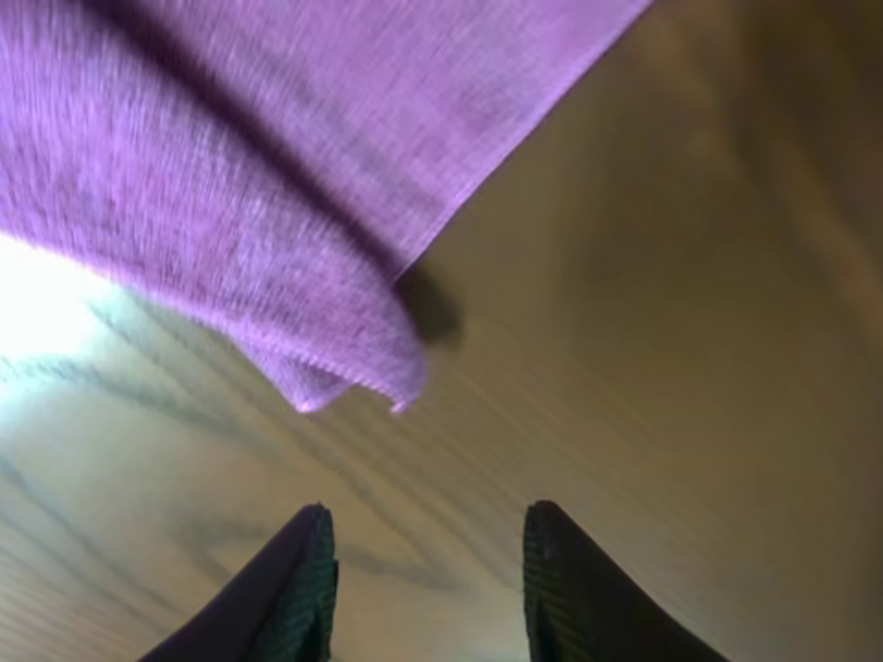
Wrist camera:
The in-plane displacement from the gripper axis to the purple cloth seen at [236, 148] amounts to 0.055 metres left and 0.047 metres up.
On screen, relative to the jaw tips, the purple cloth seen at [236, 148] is higher.
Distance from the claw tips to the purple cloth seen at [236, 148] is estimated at 0.129 metres.
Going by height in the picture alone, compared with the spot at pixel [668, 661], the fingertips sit higher.
